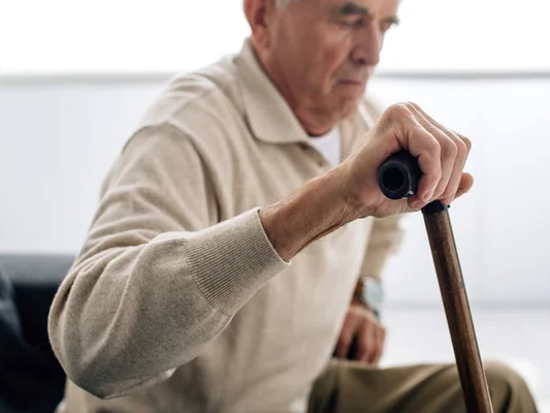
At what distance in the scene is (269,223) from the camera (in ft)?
2.06

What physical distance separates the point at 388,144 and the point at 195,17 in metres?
1.77

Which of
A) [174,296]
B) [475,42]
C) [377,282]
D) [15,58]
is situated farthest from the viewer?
[15,58]

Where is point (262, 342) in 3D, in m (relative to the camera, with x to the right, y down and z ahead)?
(-0.01, 0.15, 0.92)

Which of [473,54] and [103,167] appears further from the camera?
[103,167]

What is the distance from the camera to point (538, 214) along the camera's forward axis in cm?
212

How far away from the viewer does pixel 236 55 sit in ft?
3.35

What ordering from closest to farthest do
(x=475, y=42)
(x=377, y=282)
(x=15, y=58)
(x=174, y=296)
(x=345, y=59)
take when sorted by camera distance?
(x=174, y=296) < (x=345, y=59) < (x=377, y=282) < (x=475, y=42) < (x=15, y=58)

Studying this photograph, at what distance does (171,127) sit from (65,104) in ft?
6.09

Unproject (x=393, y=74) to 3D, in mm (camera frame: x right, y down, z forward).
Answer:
(335, -372, 2351)

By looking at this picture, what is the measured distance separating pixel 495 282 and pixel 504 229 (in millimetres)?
151

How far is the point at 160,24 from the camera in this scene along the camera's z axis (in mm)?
2326

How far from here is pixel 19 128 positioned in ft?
8.56

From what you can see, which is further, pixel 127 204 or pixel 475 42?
pixel 475 42

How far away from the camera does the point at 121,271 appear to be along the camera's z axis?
0.67 metres

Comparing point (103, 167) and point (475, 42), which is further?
point (103, 167)

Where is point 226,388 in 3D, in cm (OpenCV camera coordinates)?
(-5, 20, 92)

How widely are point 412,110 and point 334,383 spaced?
60 cm

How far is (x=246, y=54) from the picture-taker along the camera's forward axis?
1.00 m

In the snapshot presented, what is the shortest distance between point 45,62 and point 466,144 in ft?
6.92

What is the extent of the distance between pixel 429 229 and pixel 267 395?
0.41 metres

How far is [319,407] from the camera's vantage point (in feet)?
3.51

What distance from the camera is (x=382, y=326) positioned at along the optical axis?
1213 mm
